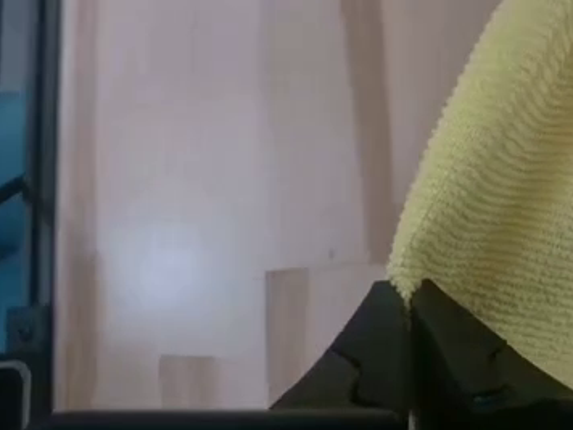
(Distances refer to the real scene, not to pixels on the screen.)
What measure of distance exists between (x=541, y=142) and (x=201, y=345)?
4.73 inches

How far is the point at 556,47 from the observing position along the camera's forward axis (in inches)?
3.89

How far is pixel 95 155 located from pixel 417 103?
0.429 ft

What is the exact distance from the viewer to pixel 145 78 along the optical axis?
198 millimetres

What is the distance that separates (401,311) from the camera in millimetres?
88

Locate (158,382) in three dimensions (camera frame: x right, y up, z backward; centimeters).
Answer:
(-4.3, -5.7, -18.1)

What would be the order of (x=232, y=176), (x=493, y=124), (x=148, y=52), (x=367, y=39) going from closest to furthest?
1. (x=493, y=124)
2. (x=367, y=39)
3. (x=232, y=176)
4. (x=148, y=52)

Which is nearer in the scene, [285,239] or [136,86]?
[285,239]

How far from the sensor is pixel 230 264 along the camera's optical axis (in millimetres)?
168

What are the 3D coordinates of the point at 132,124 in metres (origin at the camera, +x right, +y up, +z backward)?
(-0.056, 0.034, -0.200)

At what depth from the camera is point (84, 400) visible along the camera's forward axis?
0.20m

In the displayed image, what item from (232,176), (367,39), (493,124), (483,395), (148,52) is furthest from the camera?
(148,52)

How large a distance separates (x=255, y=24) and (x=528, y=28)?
9.6 cm

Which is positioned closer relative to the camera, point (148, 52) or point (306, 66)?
point (306, 66)

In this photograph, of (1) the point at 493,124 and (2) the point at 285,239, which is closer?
(1) the point at 493,124

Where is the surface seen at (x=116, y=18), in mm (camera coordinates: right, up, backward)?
(-66, 77, -210)

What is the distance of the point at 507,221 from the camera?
0.10 metres

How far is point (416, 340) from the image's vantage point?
0.08m

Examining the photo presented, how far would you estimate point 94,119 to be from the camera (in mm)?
212

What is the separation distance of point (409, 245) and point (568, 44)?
5.3cm

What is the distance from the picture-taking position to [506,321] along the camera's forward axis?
4.19 inches

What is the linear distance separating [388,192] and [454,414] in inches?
3.22
